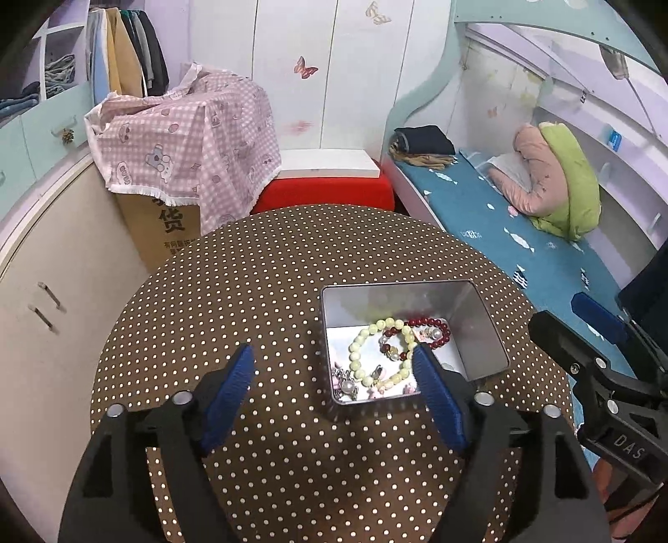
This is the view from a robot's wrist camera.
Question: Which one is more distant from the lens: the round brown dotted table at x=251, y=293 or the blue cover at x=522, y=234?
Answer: the blue cover

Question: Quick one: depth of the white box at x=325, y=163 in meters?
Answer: about 1.231 metres

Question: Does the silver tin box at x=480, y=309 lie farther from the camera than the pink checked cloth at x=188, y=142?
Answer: no

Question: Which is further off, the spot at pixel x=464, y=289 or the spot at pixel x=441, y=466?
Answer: the spot at pixel x=464, y=289

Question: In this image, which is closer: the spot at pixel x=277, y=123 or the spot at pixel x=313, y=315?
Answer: the spot at pixel x=313, y=315

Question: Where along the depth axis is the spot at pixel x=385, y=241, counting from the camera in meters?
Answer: about 0.351 metres

